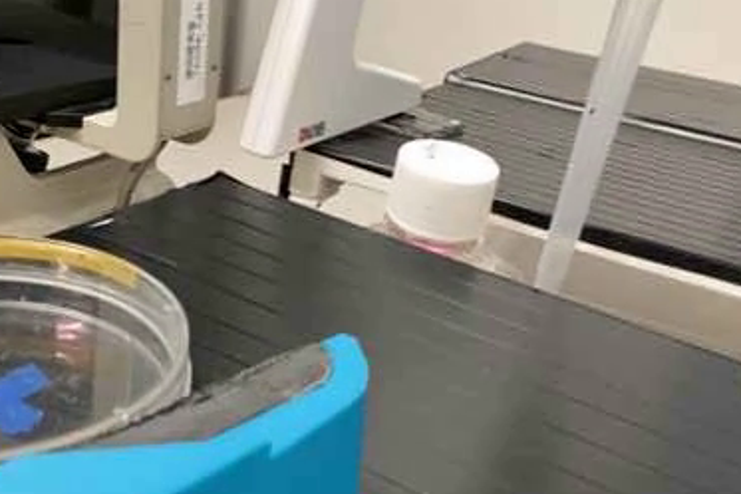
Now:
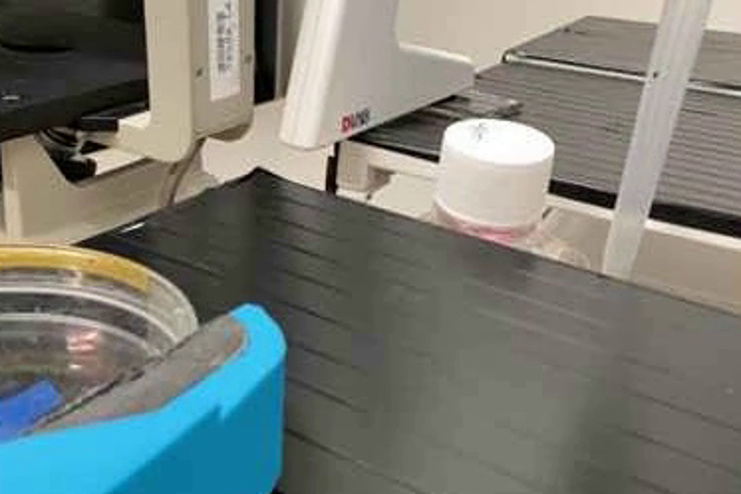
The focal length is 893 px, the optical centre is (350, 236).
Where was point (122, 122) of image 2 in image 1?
[87, 119]
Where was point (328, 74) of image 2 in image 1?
[290, 87]
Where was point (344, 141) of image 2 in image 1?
[300, 151]
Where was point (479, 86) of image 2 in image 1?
[425, 105]
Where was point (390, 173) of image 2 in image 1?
[340, 183]
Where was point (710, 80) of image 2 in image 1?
[635, 113]
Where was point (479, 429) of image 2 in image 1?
[428, 421]
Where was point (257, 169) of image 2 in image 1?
[218, 173]
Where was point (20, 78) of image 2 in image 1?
out of view
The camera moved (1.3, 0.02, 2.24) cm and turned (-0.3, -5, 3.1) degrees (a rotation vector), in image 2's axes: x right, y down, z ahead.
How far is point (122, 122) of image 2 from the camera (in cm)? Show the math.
In image 1: (87, 119)
Lens distortion: small
With the camera's turn undone = (87, 119) rotated by (0.3, 5, -3.1) degrees = (164, 129)
Parallax in x = 164 - 122 = 42 px
Pixels from centre = 164 - 350 = -186 px
Depth = (focal length * move right - pixels from centre * move ahead) / parallax = (893 * 1.3 - (-186) * 2.24) / 42 = (1160.9 - (-416.64)) / 42 = 1577.54 / 42 = 37.6 cm
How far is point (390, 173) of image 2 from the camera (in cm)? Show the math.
In image 1: (340, 183)
Lens distortion: small
With the camera's turn undone = (340, 183) rotated by (0.3, 5, -3.1) degrees = (415, 177)
Parallax in x = 415 - 390 = 25 px
Pixels from centre = 415 - 350 = 65 px
Depth = (focal length * move right - pixels from centre * move ahead) / parallax = (893 * 1.3 - 65 * 2.24) / 25 = (1160.9 - 145.6) / 25 = 1015.3 / 25 = 40.6 cm
